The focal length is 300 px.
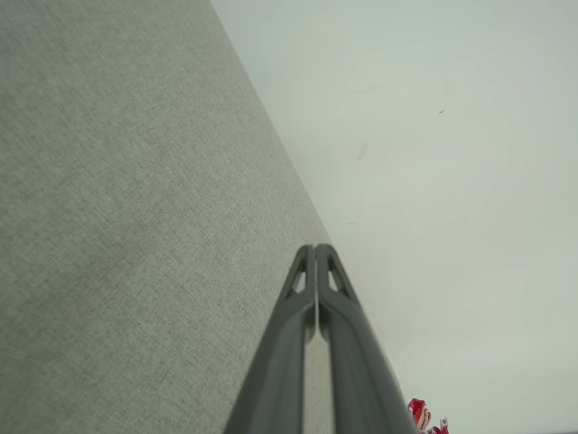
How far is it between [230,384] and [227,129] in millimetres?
186

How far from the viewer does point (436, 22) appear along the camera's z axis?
1.385ft

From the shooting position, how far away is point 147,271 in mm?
148

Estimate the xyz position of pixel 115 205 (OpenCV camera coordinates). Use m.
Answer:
(-0.082, -0.006, 0.142)

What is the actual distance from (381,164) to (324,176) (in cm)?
11.5

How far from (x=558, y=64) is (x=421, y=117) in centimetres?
20.4

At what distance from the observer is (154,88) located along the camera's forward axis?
186 mm

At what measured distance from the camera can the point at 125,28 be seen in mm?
180

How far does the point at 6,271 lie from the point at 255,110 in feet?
0.87

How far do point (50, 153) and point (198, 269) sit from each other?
9.0 centimetres

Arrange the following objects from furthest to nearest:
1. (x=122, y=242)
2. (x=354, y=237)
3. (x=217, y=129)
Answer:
(x=354, y=237), (x=217, y=129), (x=122, y=242)

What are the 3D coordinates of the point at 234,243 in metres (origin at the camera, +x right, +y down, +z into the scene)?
(-0.038, 0.018, 0.210)

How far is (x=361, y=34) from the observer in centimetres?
45.1

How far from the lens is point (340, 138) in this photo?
55.1cm

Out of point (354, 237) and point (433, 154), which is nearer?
point (433, 154)

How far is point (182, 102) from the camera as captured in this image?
0.21 meters

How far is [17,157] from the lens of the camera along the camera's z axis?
0.366 ft

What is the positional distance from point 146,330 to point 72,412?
1.53 inches

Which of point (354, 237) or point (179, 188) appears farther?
point (354, 237)

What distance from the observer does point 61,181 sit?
4.88 inches

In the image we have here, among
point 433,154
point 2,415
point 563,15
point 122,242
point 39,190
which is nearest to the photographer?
point 2,415

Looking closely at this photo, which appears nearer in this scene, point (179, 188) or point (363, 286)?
point (179, 188)

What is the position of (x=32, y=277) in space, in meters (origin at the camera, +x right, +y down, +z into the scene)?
(-0.092, 0.022, 0.108)
